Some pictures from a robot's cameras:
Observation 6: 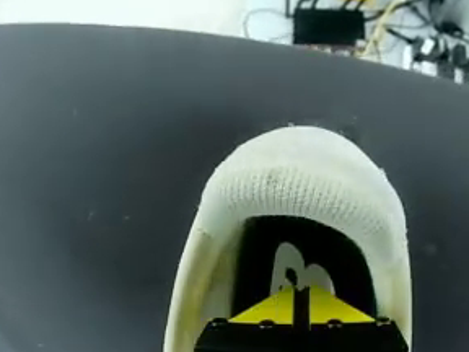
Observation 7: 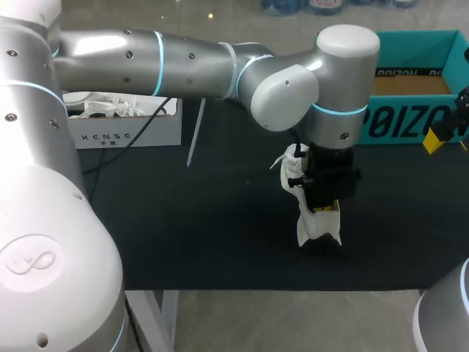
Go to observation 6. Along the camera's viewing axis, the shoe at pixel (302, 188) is 8.9 cm out.
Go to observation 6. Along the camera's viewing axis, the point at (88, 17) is 114.8 cm out.
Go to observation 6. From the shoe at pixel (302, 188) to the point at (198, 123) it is 11.3 cm.
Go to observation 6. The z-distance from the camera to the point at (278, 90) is 18.6 cm.
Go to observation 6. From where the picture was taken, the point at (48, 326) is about 19.0 cm away.
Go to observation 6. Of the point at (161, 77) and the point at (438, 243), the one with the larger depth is the point at (161, 77).
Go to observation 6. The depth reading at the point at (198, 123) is 19.0 cm.
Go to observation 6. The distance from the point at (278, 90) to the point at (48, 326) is 21.2 cm.
